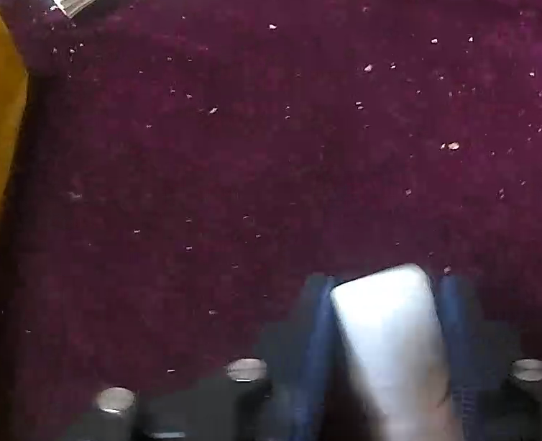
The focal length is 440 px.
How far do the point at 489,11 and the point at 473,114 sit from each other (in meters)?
0.059

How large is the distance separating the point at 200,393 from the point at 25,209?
0.326 ft

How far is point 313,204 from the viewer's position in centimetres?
13.3

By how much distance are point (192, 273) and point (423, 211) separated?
72mm

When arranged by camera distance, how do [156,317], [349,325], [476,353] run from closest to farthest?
[476,353], [349,325], [156,317]

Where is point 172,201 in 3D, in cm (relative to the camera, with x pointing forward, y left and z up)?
(13.5, 3.1, 0.5)

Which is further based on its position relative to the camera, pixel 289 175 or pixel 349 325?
pixel 289 175

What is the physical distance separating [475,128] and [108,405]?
0.138 m

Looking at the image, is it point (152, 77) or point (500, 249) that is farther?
point (152, 77)

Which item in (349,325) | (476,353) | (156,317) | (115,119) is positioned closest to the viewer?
(476,353)

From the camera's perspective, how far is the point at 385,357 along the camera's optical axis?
0.098 metres

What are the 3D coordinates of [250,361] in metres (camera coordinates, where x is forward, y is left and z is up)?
(0.086, 0.005, -0.028)

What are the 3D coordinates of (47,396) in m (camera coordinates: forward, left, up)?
(0.117, 0.073, -0.054)

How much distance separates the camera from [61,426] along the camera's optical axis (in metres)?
0.114

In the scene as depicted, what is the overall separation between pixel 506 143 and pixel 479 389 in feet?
0.323

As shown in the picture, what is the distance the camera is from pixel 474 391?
0.233 ft

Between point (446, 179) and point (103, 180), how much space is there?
11.3 cm

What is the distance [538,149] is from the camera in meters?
0.134

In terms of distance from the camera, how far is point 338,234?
0.129 metres

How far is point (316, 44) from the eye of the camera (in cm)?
15.2

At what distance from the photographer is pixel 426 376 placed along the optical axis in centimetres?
9.6

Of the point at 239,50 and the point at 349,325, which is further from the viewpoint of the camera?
the point at 239,50

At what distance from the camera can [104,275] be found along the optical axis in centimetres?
12.9
